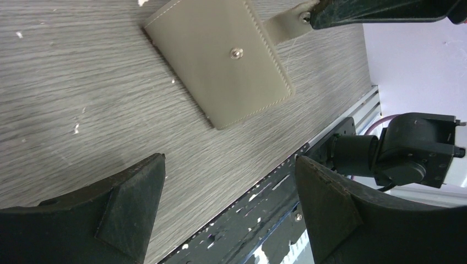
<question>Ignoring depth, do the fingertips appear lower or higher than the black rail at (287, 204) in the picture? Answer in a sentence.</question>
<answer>In the picture, the fingertips appear higher than the black rail at (287, 204).</answer>
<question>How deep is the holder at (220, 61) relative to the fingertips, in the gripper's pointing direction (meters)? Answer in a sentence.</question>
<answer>For the fingertips to be even with the holder at (220, 61), the arm must advance 0.075 m.</answer>
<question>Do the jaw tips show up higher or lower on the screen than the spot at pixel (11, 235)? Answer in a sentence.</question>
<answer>In the picture, the jaw tips appear higher than the spot at pixel (11, 235).</answer>
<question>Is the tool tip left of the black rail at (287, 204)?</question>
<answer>yes</answer>
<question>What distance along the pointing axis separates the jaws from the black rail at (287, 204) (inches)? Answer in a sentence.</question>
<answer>The fingertips would come level with the black rail at (287, 204) after a forward move of 1.7 in.</answer>
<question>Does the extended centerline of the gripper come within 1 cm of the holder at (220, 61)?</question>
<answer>no</answer>
